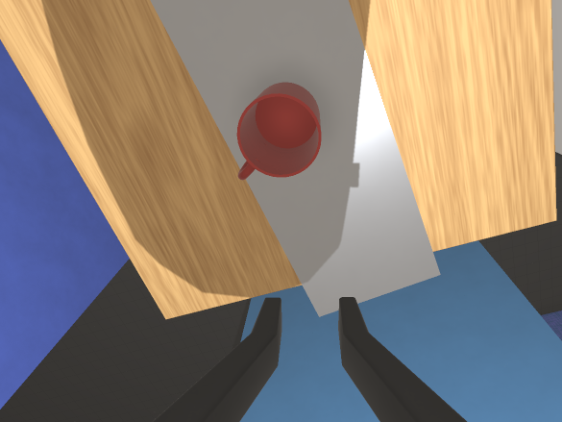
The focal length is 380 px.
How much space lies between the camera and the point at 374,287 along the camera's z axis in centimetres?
59.1

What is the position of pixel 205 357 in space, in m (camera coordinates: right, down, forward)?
(-0.330, 0.650, 1.710)

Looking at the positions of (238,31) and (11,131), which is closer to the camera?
(238,31)

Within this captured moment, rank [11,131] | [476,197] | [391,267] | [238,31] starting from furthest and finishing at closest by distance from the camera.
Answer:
[11,131], [391,267], [476,197], [238,31]

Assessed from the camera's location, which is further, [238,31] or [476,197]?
[476,197]

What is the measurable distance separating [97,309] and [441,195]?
1.545 metres

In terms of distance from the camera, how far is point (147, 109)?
0.507m

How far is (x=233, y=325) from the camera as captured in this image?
162.5 centimetres

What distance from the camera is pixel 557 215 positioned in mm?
1304

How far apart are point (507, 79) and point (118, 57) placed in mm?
483

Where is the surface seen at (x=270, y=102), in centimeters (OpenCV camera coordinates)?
(-1.2, -13.7, 48.5)

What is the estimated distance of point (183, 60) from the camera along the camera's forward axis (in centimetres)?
47.8

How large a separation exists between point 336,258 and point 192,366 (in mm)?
1407

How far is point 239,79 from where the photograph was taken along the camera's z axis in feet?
1.578

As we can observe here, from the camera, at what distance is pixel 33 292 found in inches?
27.96

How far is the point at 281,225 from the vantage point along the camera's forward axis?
559 mm

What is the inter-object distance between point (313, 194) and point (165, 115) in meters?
0.220

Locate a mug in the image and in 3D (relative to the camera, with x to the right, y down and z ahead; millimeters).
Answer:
(280, 132), at (0, -103, 499)
